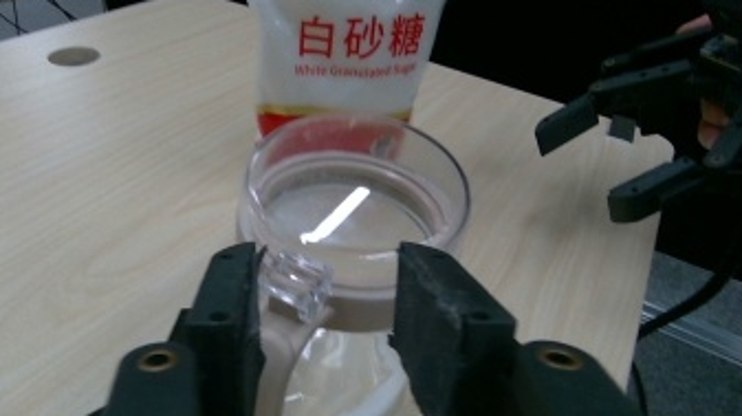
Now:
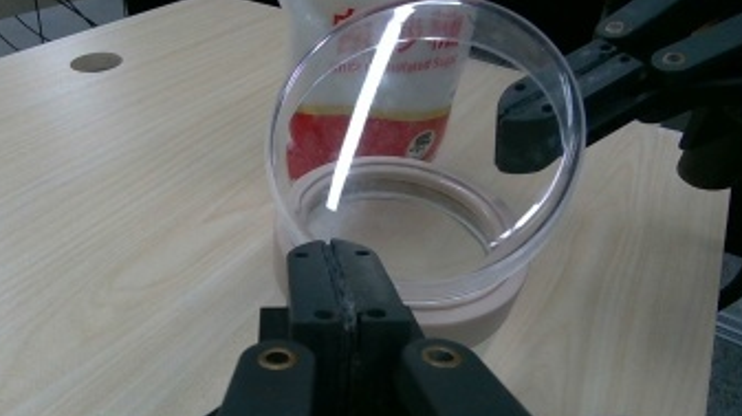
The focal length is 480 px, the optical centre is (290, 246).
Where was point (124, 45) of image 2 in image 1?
[102, 40]
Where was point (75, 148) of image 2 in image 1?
[52, 140]
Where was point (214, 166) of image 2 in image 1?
[188, 160]
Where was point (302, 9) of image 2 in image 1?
[272, 15]
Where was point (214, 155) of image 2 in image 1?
[188, 150]
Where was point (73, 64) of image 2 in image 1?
[51, 58]
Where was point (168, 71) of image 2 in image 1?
[145, 67]
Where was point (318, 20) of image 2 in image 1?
[286, 26]
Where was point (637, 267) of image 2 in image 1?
[577, 262]
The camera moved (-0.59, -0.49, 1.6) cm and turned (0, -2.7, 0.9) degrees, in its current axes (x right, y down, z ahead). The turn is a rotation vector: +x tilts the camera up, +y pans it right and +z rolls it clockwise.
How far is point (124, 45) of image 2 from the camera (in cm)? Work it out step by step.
Match in image 1: (102, 40)
Lens distortion: small
Corrected for the turn = (102, 40) rotated by (0, 2.7, -0.9) degrees = (125, 46)
Disparity in x = 125 - 124 = 1 px, too small to triangulate
Depth ≈ 49.3 cm
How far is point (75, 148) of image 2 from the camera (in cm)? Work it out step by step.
Match in image 1: (52, 140)
Lens distortion: small
Corrected for the turn = (52, 140) rotated by (0, 2.7, -0.9) degrees = (78, 146)
Disparity in x = 78 - 75 = 3 px, too small to triangulate
Depth ≈ 34.9 cm
